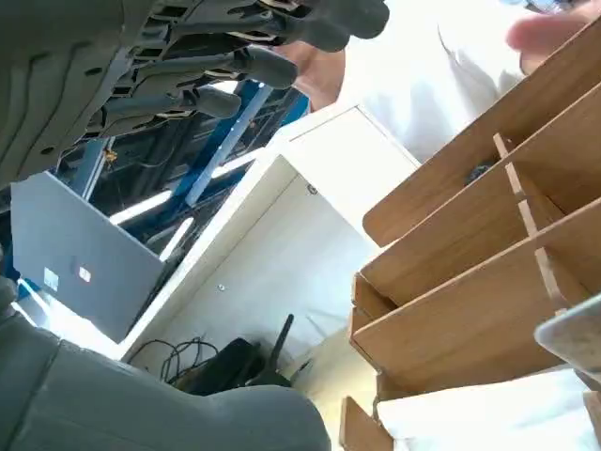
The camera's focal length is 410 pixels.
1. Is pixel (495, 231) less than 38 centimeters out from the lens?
yes
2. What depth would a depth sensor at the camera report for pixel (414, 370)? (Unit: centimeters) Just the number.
19.2
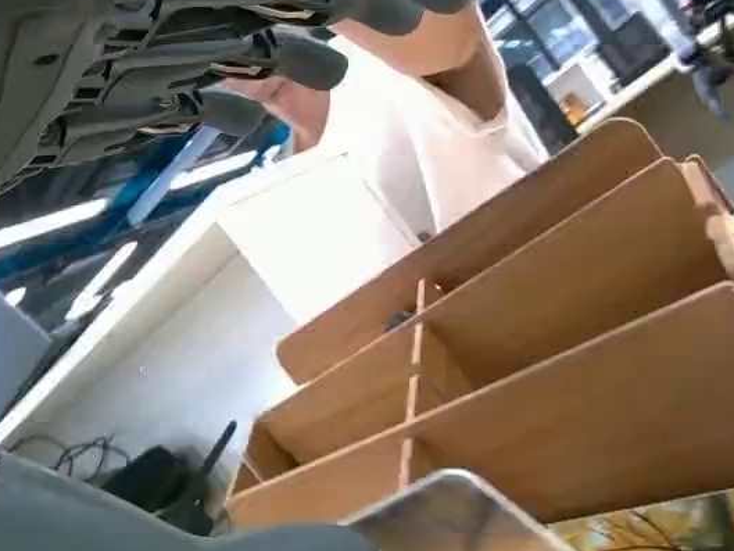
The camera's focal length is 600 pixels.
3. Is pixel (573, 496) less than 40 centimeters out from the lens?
yes
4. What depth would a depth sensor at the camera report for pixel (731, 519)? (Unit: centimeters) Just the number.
12.2
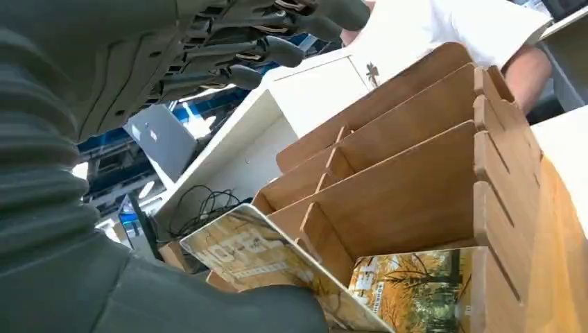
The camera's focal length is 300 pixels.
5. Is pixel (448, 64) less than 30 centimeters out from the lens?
yes
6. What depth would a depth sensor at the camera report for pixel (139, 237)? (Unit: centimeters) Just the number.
108.8
